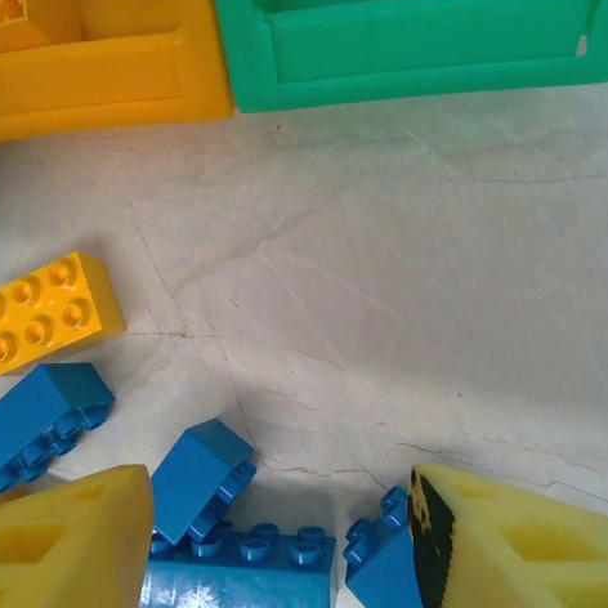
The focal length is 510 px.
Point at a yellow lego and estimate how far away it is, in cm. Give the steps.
Pixel: (61, 308)
Edge pixels: (31, 273), (63, 354)
Size in pixels = sqrt((63 - 31)**2 + (354 - 273)**2) = 87 px
Actual size ~ 3.3 cm
Depth = focal length * actual size / size in pixels = 510 * 3.3 / 87 = 19.3 cm
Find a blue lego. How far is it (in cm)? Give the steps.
Pixel: (35, 424)
Edge pixels: (3, 397), (54, 455)
Size in pixels = sqrt((54 - 3)**2 + (455 - 397)**2) = 77 px
Actual size ~ 2.7 cm
Depth = focal length * actual size / size in pixels = 510 * 2.7 / 77 = 17.9 cm
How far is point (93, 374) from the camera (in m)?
0.20
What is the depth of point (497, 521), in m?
0.07
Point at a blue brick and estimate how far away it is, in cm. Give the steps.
Pixel: (204, 473)
Edge pixels: (160, 533), (233, 434)
Size in pixels = sqrt((233 - 160)**2 + (533 - 434)**2) = 123 px
Actual size ~ 4.0 cm
Depth = focal length * actual size / size in pixels = 510 * 4.0 / 123 = 16.6 cm
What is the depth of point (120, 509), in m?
0.08
